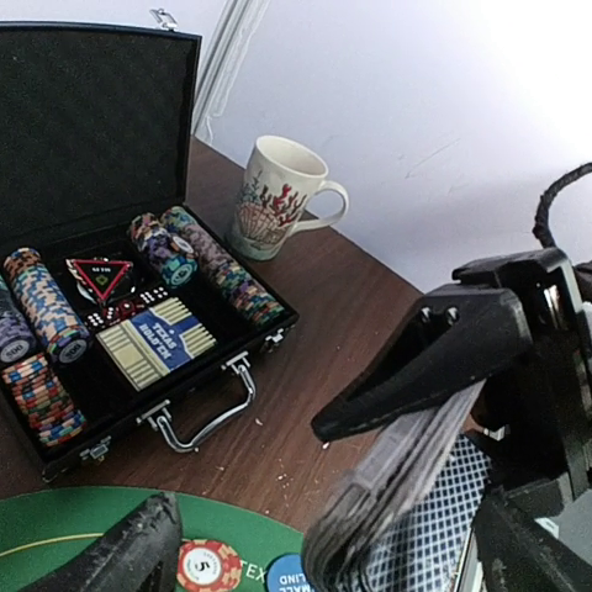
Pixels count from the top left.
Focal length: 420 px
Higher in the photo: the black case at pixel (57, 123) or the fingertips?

The black case at pixel (57, 123) is higher in the photo.

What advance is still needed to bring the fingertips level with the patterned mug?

39.0 cm in the pointing direction.

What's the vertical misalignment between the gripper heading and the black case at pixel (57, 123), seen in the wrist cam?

Shift 11.4 cm up to line up.

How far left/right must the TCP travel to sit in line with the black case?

I'd say 25.4 cm to the left.

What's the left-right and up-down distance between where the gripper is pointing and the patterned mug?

Correction is 5.1 cm to the left and 3.7 cm up.

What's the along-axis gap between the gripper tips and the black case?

Around 28.1 cm to go.

